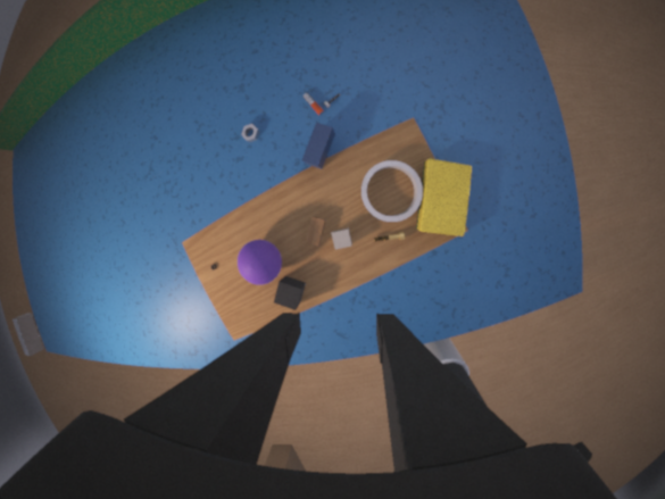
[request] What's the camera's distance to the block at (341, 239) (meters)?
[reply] 0.417 m
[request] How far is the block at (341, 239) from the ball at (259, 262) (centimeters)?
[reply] 12.5 cm
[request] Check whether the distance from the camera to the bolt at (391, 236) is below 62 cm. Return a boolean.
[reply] true
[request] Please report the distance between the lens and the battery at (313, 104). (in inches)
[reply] 15.9 in
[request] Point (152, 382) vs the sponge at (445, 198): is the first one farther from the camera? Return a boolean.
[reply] true
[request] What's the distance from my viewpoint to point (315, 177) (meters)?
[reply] 0.432 m
